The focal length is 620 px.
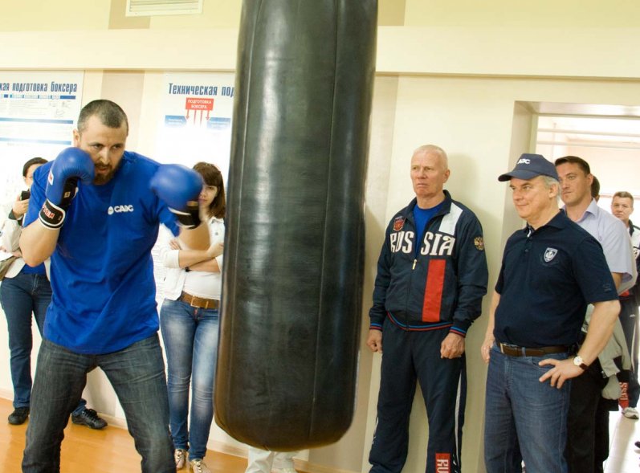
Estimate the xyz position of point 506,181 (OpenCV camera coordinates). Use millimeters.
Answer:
(891, -261, 2980)

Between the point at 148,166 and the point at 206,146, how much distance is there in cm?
145

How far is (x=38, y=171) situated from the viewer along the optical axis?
2081mm

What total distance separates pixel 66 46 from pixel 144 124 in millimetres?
717

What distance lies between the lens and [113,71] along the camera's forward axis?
378 cm

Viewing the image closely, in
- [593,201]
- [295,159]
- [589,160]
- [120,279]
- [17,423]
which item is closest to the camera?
[295,159]

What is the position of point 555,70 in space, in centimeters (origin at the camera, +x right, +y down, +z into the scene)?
(107, -76, 284)

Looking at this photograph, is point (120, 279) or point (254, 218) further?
point (120, 279)

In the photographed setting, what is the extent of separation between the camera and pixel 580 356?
2.19 meters

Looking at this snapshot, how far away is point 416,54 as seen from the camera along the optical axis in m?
3.05

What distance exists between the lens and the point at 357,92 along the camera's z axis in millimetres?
1516

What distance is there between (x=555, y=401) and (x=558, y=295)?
381mm

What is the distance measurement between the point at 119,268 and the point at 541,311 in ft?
4.87

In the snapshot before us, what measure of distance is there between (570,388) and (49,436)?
1.86 m

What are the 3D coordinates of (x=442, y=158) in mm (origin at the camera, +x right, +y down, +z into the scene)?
(565, -361, 2886)

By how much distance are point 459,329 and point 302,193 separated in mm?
1550

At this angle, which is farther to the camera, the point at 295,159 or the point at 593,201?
the point at 593,201

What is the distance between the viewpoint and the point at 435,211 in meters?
2.90

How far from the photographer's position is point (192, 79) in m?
3.59

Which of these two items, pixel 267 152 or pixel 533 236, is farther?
pixel 533 236

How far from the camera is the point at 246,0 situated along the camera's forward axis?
1.57 metres

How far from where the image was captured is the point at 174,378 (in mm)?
3100

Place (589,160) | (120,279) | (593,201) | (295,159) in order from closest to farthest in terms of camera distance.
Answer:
(295,159)
(120,279)
(593,201)
(589,160)
